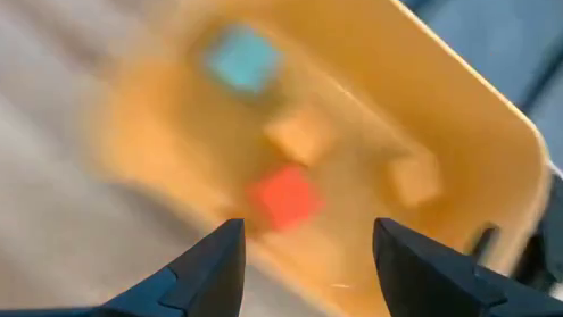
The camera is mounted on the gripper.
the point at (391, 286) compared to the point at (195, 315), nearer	The point at (195, 315).
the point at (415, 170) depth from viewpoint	0.25 meters.
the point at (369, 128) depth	0.25 meters.
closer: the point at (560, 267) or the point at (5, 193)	The point at (5, 193).
